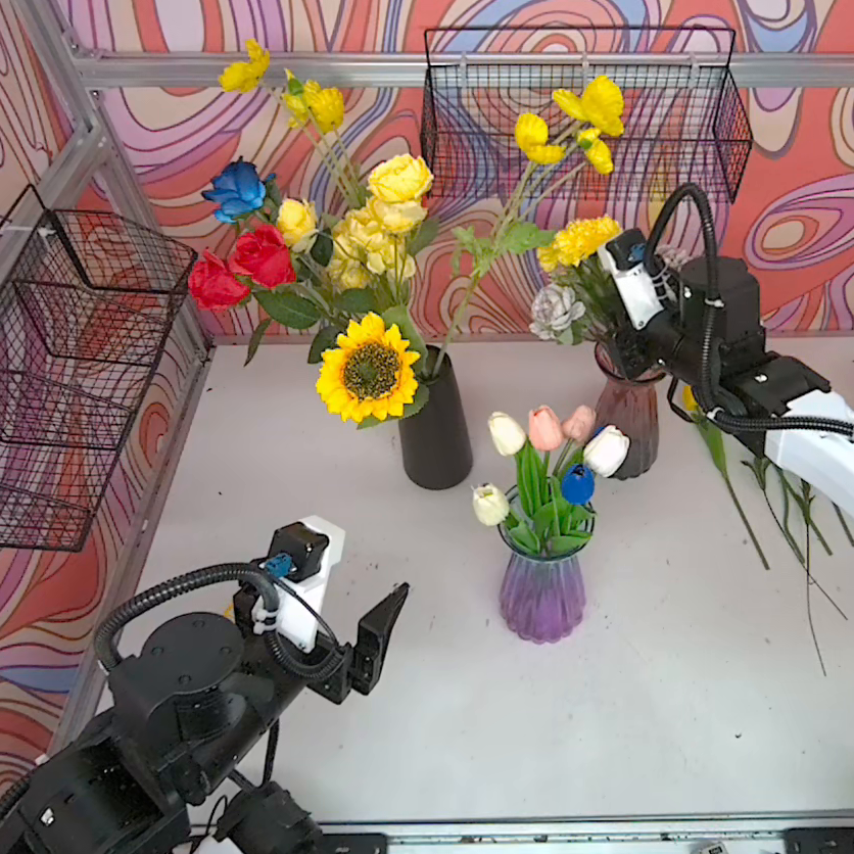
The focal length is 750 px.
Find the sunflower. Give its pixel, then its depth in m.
(366, 377), 0.667 m
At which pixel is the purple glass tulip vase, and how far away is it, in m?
(540, 603), 0.965 m
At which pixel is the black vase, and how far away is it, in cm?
(436, 437), 98.6 cm
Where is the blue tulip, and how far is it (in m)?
(580, 481), 0.676 m
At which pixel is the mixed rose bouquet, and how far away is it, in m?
(298, 269), 0.708 m
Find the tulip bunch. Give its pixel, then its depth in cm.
(557, 461), 77.8 cm
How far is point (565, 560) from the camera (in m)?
0.73
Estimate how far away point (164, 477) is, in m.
1.11
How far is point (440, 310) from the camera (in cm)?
122.8
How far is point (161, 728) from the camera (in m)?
0.43
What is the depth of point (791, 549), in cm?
98.5
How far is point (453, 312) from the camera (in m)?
1.23
